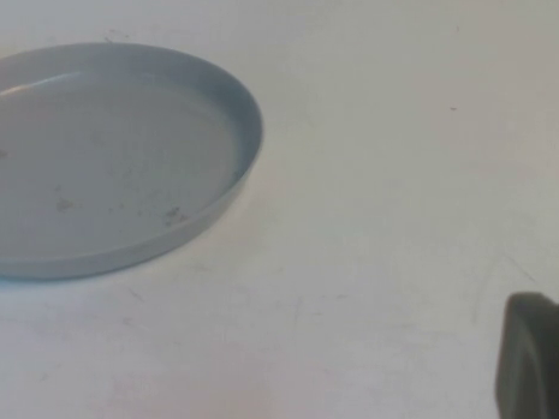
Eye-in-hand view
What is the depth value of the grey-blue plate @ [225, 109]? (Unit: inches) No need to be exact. 16
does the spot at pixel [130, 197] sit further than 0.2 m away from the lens Yep.
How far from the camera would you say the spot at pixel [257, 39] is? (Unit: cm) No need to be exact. 47
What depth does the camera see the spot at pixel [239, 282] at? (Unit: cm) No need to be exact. 32
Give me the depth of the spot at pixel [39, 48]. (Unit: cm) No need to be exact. 47
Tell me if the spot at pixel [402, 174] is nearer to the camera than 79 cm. Yep.
